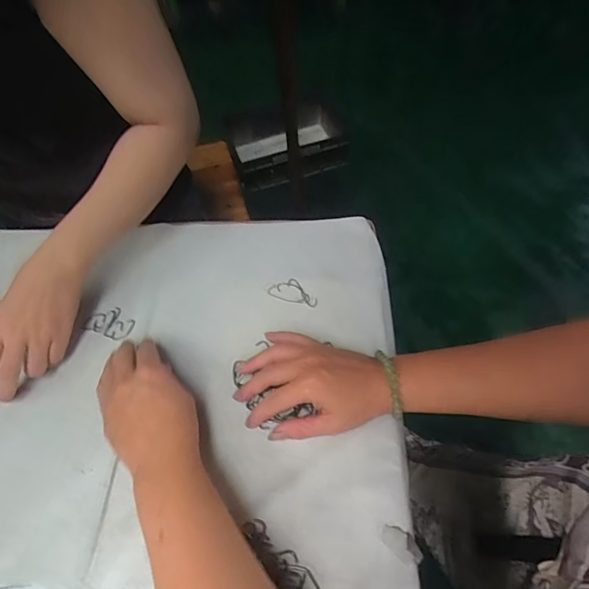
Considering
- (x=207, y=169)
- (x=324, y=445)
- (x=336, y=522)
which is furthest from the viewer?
(x=207, y=169)

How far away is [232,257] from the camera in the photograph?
1.700ft

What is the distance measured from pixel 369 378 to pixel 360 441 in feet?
0.211

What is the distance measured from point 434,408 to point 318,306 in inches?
6.57

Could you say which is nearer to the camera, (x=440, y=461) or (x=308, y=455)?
(x=308, y=455)

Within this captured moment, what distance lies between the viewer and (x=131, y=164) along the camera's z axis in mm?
448

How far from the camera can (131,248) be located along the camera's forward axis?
1.817ft

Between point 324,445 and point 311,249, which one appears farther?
point 311,249

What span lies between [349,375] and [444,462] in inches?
12.67

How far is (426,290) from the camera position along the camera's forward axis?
165.4 centimetres

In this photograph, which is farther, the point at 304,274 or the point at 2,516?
the point at 304,274

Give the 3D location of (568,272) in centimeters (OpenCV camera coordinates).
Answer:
(92.9, -7.3, 146.8)

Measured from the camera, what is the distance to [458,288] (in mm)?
1663

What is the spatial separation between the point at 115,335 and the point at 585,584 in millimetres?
442

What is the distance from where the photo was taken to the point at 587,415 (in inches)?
13.16

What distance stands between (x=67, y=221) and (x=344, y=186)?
3.794ft

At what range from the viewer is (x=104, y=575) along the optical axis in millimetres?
344

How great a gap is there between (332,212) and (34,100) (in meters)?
1.170

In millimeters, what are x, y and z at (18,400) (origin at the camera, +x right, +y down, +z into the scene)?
(-278, 107, 435)

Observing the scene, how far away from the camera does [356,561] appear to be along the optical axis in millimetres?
341

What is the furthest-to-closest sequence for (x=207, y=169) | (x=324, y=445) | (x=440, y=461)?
(x=207, y=169)
(x=440, y=461)
(x=324, y=445)

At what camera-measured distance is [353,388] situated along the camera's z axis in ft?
1.205

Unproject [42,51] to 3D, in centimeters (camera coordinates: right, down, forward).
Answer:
(-22.8, -22.0, 39.1)
